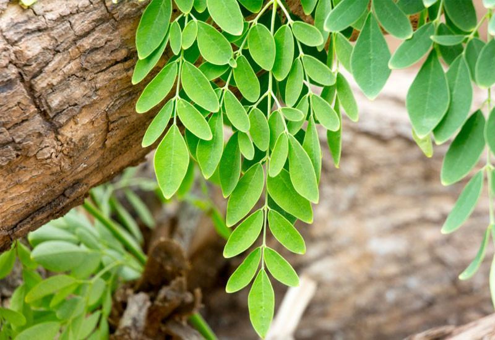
true length of the small green leaflet near (456,100) - 2.2 cm.
the small green leaflet near (456,100) depth from viewpoint - 23.3 cm.
